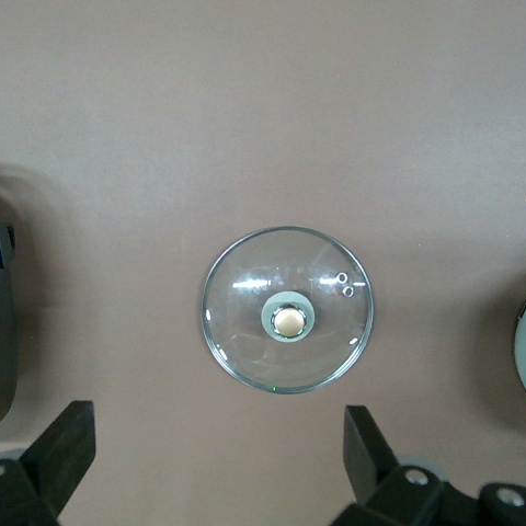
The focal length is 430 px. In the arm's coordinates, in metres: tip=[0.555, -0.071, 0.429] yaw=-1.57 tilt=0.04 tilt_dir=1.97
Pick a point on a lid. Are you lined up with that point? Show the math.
Lid: at (287, 310)
Where the gripper would land: (252, 279)
Offset right in the picture ≈ 0.045 m
Offset up in the picture ≈ -0.034 m
Picture right, in the arm's axes = (cos(yaw), sin(yaw)) = (cos(-1.57), sin(-1.57)) = (0.001, -1.000)
Picture up, in the arm's axes = (-sin(yaw), cos(yaw)) = (1.000, 0.001)
Move = offset right × picture right + offset up × picture up = 0.045 × (0.001, -1.000) + (-0.034) × (1.000, 0.001) = (-0.034, -0.045) m
Goal = tip + move = (0.555, -0.071) + (-0.034, -0.045) = (0.521, -0.116) m
Length of the move = √((-0.034)² + (-0.045)²) = 0.056 m
Lined up (within 0.02 m)? 0.056 ≥ 0.02, so no
